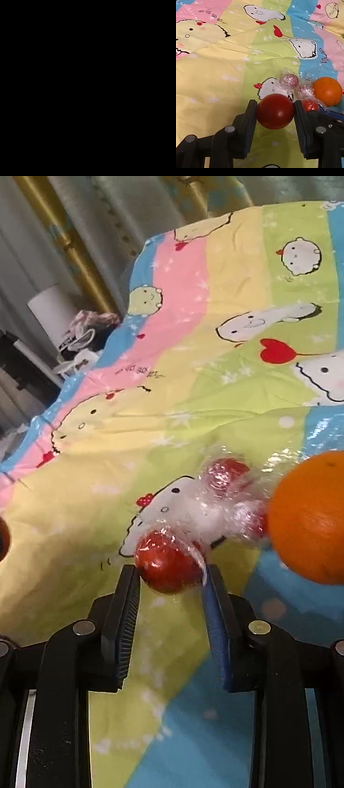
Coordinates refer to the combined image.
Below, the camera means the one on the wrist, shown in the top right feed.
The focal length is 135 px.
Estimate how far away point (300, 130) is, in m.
0.084
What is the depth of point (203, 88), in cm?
17.9
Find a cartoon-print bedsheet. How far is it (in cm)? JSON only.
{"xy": [200, 63], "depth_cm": 19.5}
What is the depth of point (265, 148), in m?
0.150
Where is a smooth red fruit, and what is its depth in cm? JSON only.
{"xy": [275, 111], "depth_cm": 10.3}
